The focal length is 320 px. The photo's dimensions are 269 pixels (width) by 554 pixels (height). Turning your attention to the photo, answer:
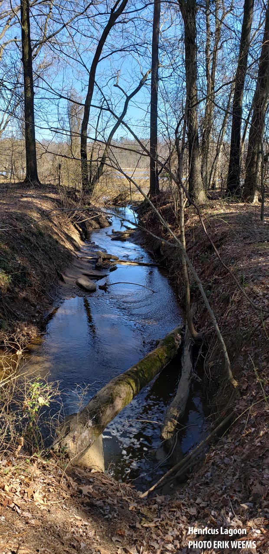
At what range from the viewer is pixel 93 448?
382 centimetres

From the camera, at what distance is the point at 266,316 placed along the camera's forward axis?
483cm

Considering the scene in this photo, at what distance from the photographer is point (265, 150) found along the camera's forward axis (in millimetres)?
11859

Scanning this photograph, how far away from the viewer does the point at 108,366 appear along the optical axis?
19.7 feet

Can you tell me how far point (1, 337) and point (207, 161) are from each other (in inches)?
439

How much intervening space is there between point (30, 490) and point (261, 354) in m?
3.18

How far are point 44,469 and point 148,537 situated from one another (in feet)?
3.79

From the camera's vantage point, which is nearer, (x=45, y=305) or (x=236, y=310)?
(x=236, y=310)

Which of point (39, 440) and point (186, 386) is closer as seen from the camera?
point (39, 440)

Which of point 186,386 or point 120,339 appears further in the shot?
point 120,339

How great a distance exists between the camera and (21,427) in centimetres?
353

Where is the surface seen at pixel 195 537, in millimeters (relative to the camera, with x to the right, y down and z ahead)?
(500, 2148, 2617)

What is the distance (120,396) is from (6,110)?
640 centimetres

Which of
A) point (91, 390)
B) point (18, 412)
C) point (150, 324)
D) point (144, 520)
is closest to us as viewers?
point (144, 520)

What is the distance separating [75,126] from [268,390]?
15.7m

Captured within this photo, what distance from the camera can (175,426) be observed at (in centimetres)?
432

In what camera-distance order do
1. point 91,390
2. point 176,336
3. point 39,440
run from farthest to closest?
point 176,336, point 91,390, point 39,440

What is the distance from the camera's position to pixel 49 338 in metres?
6.90

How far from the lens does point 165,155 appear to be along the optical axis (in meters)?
9.05

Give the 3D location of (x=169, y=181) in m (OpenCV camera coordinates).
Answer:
(1.09, -2.96, 9.80)

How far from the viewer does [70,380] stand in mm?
5484

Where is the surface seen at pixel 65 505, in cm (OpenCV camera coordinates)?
(-61, 202, 281)

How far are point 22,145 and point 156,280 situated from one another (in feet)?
33.6
